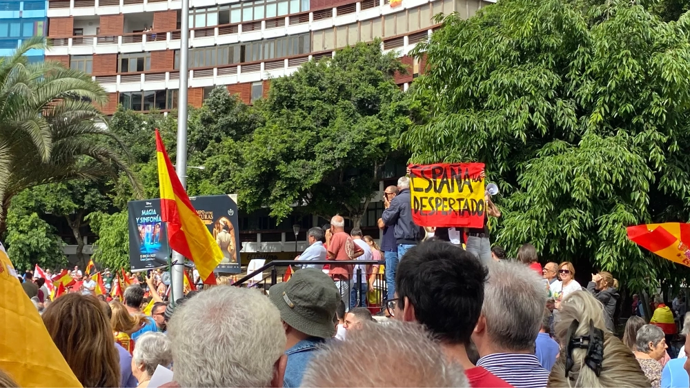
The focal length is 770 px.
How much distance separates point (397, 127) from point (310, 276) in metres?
32.1

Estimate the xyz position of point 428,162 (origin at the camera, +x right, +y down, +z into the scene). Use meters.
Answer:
(1.97, -0.73, 18.19)

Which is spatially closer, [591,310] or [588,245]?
[591,310]

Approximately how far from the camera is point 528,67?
53.5ft

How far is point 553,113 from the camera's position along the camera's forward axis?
52.7 feet

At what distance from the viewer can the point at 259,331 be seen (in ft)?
8.59

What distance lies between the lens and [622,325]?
1566 centimetres

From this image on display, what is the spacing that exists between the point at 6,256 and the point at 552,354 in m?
3.87

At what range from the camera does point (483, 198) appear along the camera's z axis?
31.7 ft

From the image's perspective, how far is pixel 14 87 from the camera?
15664 mm

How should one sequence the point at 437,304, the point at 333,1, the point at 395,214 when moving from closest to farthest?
1. the point at 437,304
2. the point at 395,214
3. the point at 333,1

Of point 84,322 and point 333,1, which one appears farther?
point 333,1

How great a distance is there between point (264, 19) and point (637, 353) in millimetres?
43329

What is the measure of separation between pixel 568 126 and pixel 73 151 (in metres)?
10.6

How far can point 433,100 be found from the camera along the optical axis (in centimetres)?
1888

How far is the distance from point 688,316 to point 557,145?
438 inches

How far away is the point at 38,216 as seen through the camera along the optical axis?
165ft

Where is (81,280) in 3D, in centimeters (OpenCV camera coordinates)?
(-802, 264, 2336)

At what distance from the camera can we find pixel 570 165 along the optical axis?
14.8 m

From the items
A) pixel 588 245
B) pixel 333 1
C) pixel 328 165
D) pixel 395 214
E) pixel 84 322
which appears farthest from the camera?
pixel 333 1

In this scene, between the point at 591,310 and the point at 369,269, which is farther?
the point at 369,269

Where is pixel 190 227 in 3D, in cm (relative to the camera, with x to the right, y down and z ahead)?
(-194, 41, 961)

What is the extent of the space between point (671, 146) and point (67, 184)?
40199 mm
